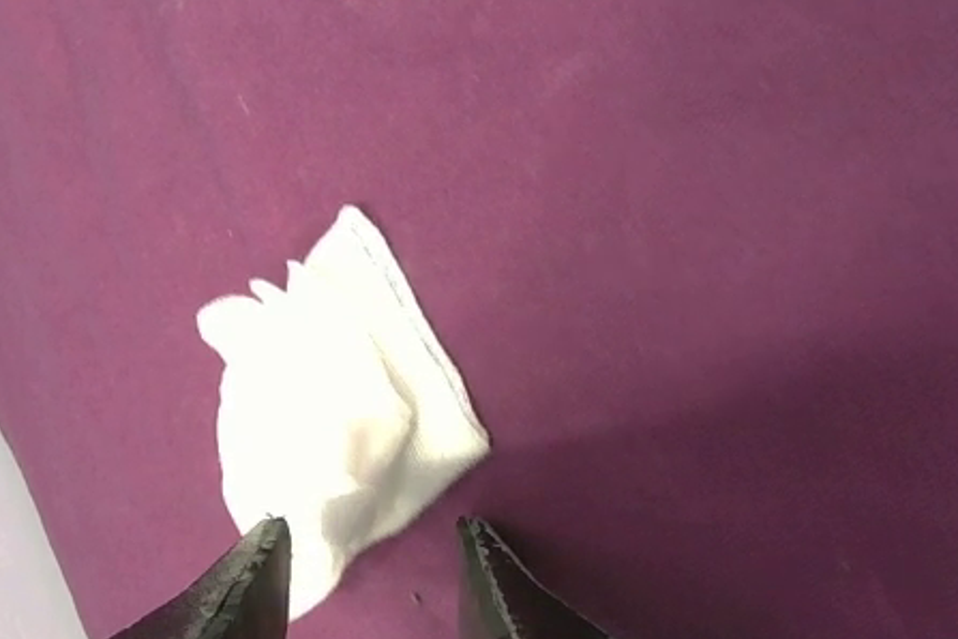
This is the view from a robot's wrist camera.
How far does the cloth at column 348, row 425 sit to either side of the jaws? That's 0.6 cm left.
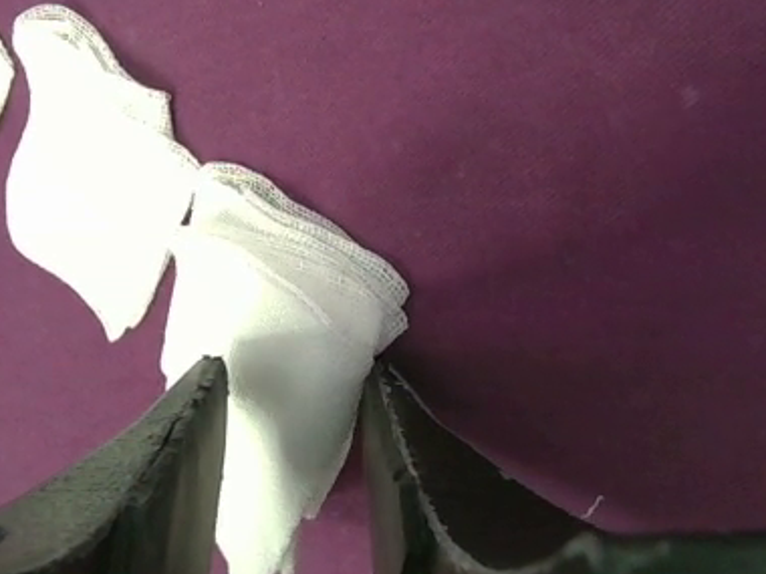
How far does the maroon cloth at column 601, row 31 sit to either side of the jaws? That's 4.2 cm right.
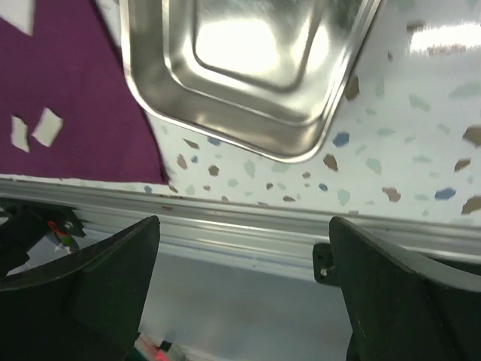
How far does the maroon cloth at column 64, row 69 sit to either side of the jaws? That's 18.7 cm left.
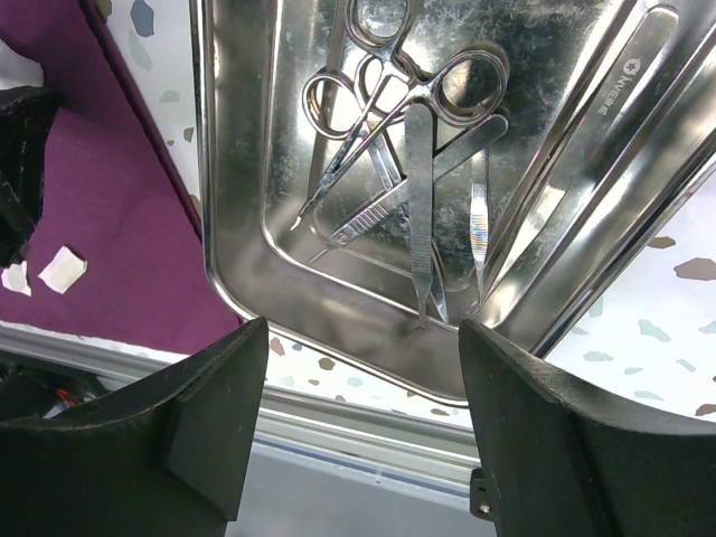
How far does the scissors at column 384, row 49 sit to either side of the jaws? That's 0.8 cm right.
